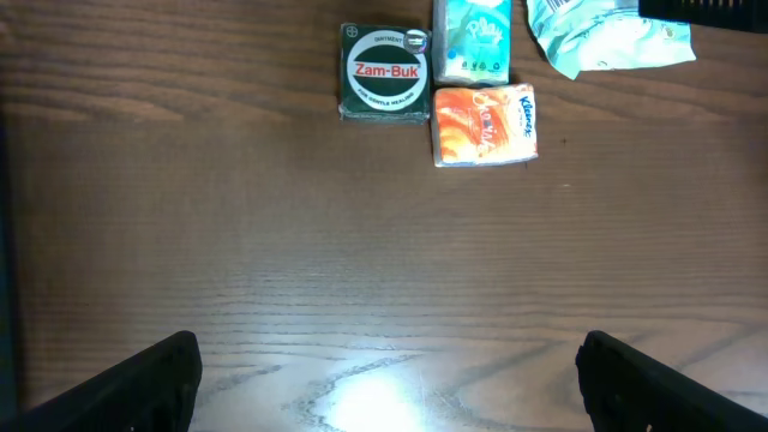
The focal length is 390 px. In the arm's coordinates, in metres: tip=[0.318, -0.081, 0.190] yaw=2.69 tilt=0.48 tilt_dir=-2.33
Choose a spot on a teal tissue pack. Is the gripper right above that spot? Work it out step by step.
Teal tissue pack: pixel (472, 35)
Where the gripper would land: (344, 261)
Error right in the image ≈ 0.084 m
Error up in the image ≈ 0.159 m
Image right, in the arm's axes = (cos(yaw), sin(yaw)) = (cos(2.69), sin(2.69)) = (-0.900, 0.436)
Image up, in the arm's axes = (-sin(yaw), cos(yaw)) = (-0.436, -0.900)
Move = error right × image right + error up × image up = 0.084 × (-0.900, 0.436) + 0.159 × (-0.436, -0.900) = (-0.145, -0.106) m
New position = tip + move = (0.318, -0.081) + (-0.145, -0.106) = (0.173, -0.187) m
Distance to move = √((-0.145)² + (-0.106)²) = 0.180 m
Lined up (within 0.02 m)? 0.180 ≥ 0.02, so no
